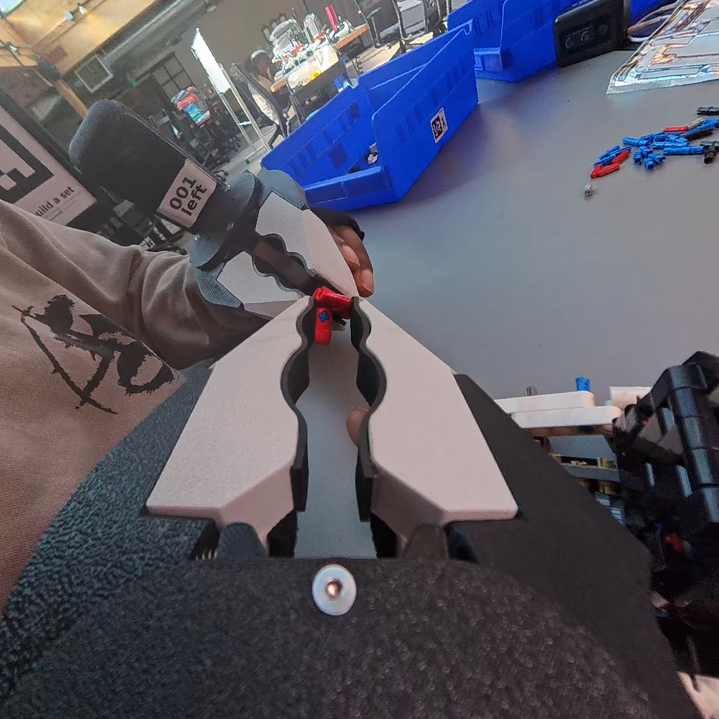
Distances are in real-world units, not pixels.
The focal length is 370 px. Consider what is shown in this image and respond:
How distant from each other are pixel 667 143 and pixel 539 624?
378 millimetres

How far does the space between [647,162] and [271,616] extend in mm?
379

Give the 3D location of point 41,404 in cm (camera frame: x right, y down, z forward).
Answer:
(-19.6, 2.6, 21.4)

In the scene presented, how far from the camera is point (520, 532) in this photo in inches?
2.54

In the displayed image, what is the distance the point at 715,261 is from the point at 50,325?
0.424 m

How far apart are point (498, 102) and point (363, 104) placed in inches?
9.29

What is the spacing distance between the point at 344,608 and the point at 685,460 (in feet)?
0.275

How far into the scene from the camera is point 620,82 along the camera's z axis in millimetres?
376

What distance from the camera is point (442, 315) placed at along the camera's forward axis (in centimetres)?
28.2

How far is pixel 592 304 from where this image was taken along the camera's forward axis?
9.10 inches

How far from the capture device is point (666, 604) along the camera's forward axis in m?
0.103

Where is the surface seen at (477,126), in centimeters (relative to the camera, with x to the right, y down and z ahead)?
(15.9, -32.4, 49.2)

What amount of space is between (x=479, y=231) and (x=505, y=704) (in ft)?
1.116

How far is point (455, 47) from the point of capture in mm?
462

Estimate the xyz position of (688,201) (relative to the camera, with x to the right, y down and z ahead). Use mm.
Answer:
(216, -107, 250)

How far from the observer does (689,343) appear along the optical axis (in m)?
0.193

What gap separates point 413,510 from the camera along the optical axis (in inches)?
2.77

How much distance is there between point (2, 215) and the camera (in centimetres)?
27.1
